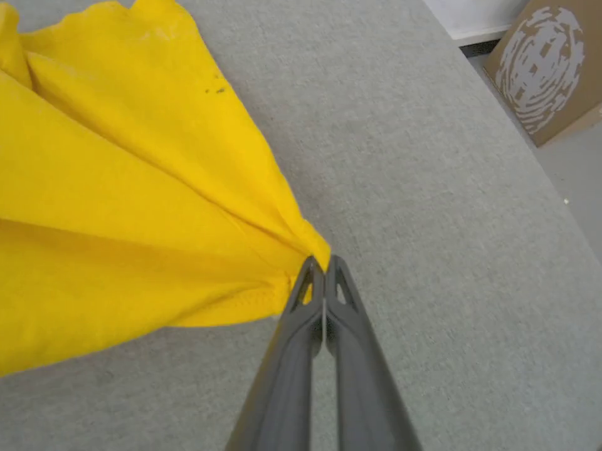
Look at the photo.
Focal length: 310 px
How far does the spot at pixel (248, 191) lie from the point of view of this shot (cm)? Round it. approximately 15 cm
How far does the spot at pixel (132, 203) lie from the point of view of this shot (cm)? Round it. approximately 14 cm
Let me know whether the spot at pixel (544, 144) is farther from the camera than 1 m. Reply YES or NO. NO
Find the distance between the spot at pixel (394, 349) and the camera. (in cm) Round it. approximately 15 cm
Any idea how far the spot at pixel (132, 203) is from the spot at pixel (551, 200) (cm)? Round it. approximately 24 cm
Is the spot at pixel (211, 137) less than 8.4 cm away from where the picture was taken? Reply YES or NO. NO
